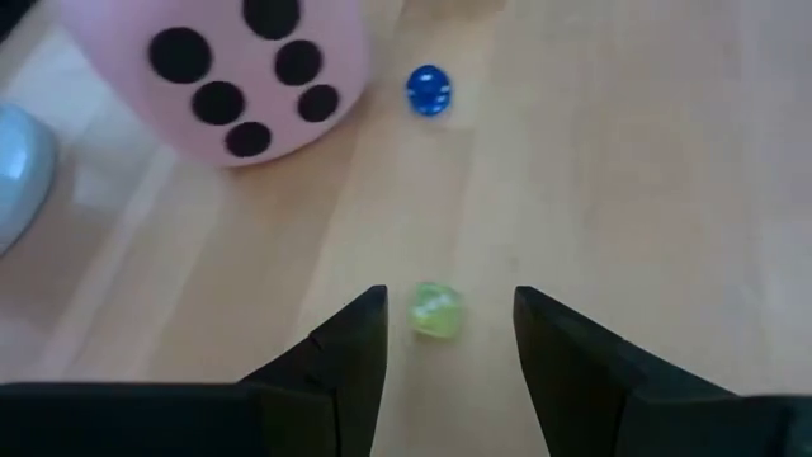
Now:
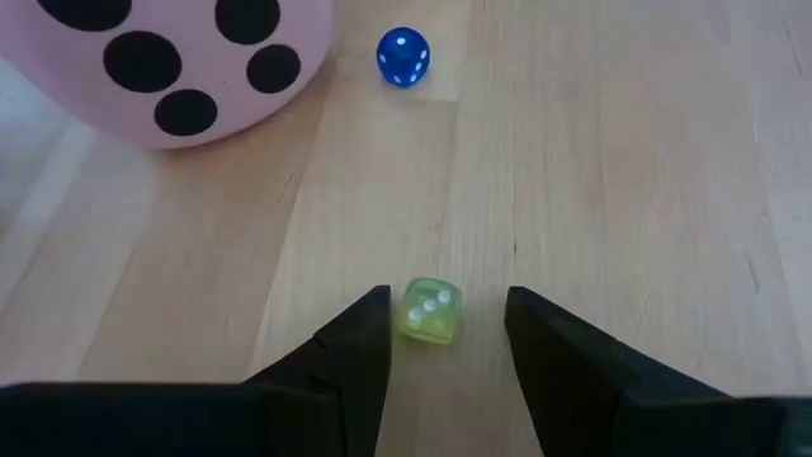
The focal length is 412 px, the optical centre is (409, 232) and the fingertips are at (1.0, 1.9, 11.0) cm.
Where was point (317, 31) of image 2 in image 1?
[355, 72]
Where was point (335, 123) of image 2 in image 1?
[369, 147]
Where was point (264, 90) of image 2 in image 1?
[310, 120]
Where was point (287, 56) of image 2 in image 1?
[329, 93]
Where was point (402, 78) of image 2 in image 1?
[427, 108]
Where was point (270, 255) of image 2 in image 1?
[308, 261]
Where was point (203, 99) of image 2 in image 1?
[261, 129]
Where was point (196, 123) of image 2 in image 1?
[255, 147]
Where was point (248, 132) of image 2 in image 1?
[297, 153]
